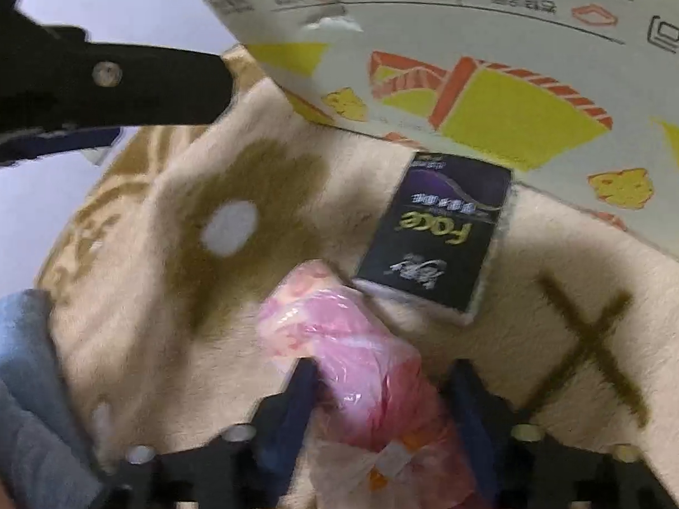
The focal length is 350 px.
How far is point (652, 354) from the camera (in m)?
0.089
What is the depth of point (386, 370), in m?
0.099
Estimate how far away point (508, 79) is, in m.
0.084
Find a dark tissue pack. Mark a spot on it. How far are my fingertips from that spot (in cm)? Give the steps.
Where the fingertips would meet: at (385, 374), depth ~ 12.9 cm
Dark tissue pack: at (441, 233), depth ~ 11.7 cm
Forward = object depth - fingertip depth = 11.7 - 12.9 = -1.2 cm
Right of the fingertips ~ 1.9 cm
Down from the fingertips ~ -5.2 cm
Straight-line distance = sqrt(forward**2 + right**2 + down**2) = sqrt((-1.2)**2 + 1.9**2 + (-5.2)**2) = 5.7 cm
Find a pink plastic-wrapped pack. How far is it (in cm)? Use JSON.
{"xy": [368, 390], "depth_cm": 9.8}
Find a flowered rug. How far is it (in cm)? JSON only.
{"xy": [636, 373], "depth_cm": 9.0}
